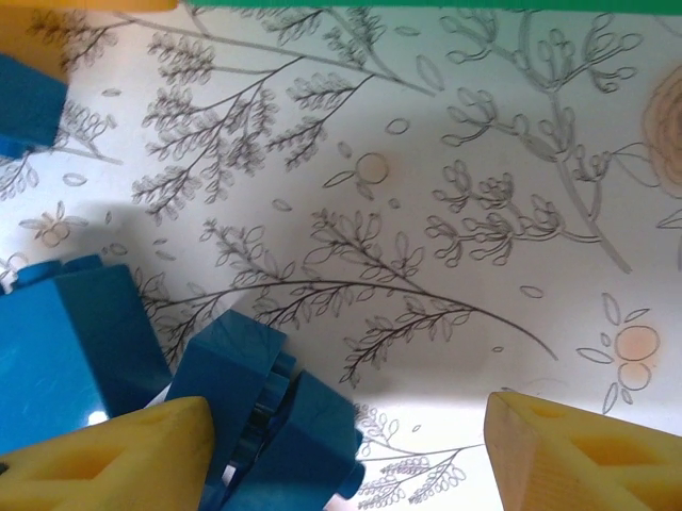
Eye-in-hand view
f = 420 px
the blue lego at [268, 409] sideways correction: Left by 1.9cm
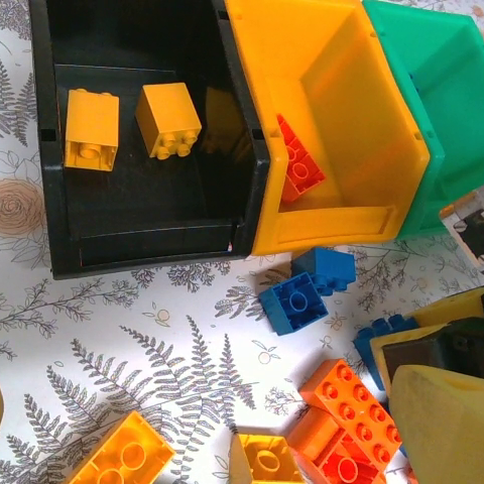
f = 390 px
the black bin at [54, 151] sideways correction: Left by 6.4cm
